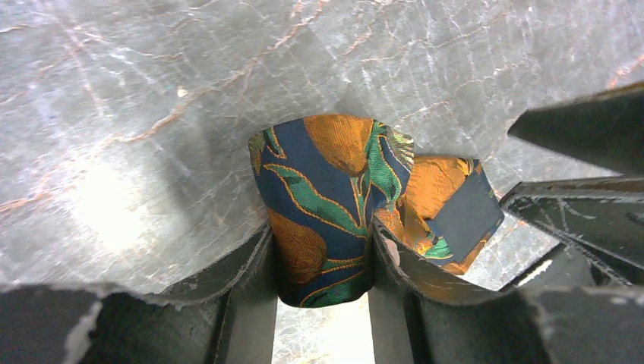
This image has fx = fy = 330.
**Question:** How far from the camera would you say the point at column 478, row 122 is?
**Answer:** It's 22.7 centimetres away.

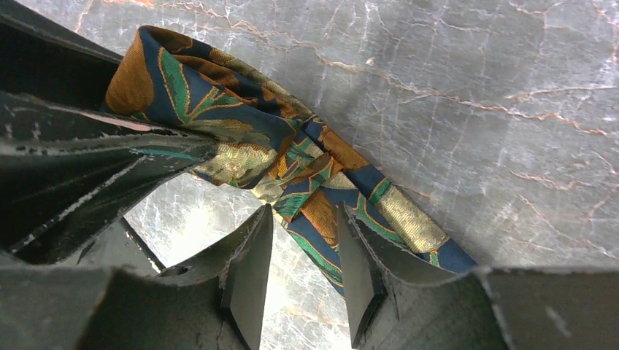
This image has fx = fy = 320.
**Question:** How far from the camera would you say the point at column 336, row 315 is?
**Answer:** It's 18.7 centimetres away.

